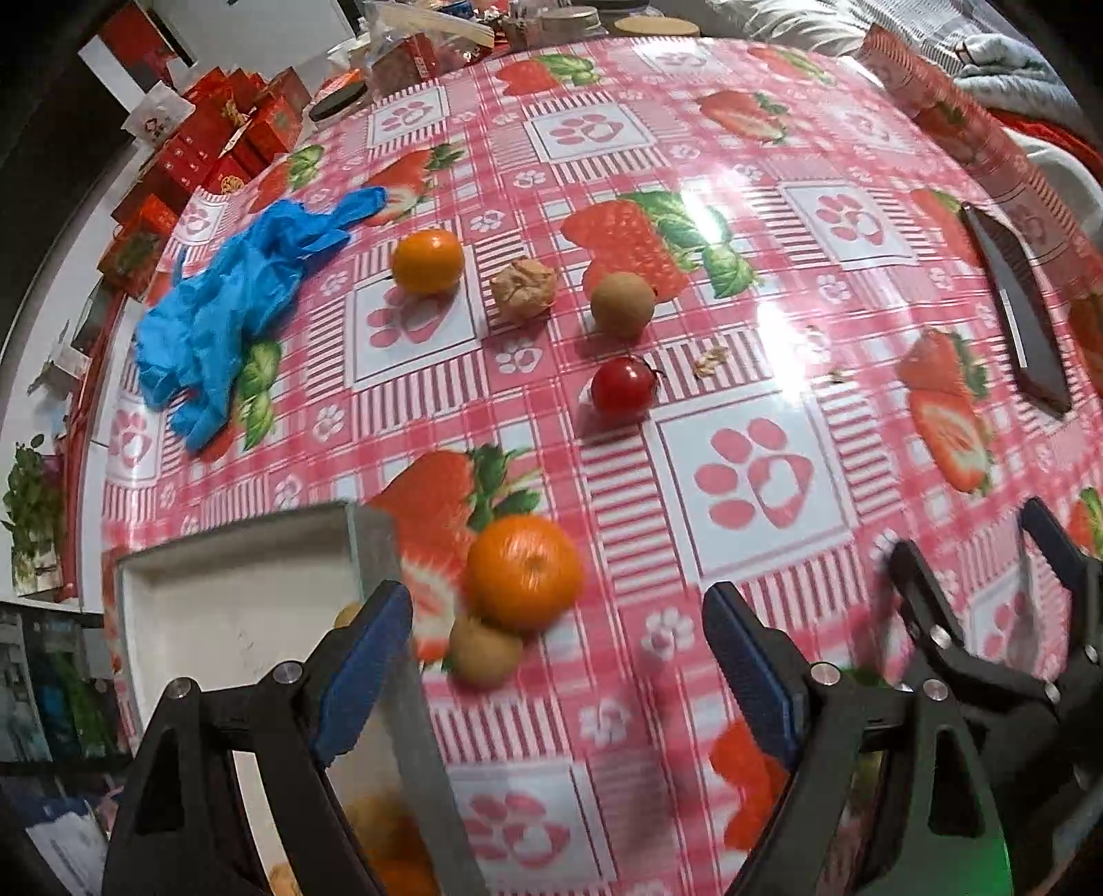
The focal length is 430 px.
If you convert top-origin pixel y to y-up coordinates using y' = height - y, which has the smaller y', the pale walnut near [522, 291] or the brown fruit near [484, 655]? the brown fruit
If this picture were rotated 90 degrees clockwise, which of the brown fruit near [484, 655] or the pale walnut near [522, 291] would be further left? the brown fruit
